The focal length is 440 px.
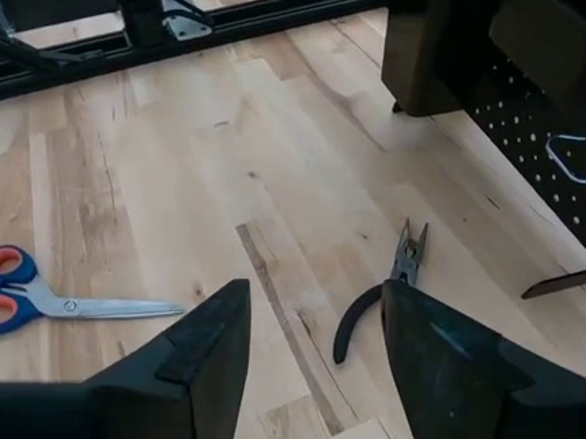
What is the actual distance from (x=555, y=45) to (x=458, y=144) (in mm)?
272

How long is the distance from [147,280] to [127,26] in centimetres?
37.6

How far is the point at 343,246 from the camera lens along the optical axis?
388 millimetres

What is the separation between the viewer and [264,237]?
0.396m

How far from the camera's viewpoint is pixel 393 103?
20.65 inches

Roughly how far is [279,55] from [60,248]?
383 mm

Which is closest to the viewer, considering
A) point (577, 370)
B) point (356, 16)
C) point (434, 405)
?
point (434, 405)

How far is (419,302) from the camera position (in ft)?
0.295

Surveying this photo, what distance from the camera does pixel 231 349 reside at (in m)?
0.079

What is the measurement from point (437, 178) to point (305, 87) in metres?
0.209

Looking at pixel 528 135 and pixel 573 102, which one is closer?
pixel 573 102

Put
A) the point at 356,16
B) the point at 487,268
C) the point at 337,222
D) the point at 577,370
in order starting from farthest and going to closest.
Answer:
the point at 356,16 > the point at 337,222 > the point at 487,268 > the point at 577,370

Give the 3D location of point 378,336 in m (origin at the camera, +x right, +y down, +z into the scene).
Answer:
(0.064, 0.088, 0.334)

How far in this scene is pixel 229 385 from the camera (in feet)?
0.257

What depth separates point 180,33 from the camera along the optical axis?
605mm

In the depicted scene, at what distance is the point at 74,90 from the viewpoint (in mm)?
559

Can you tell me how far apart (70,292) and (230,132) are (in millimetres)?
239

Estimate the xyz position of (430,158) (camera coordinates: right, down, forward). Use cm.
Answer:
(14.2, -6.3, 46.1)

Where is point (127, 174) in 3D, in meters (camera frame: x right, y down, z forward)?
(-0.174, -0.047, 0.452)

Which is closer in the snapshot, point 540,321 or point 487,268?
point 540,321

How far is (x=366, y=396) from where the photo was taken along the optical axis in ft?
0.999

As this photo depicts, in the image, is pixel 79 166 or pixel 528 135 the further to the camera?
pixel 79 166

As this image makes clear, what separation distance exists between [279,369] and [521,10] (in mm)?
264
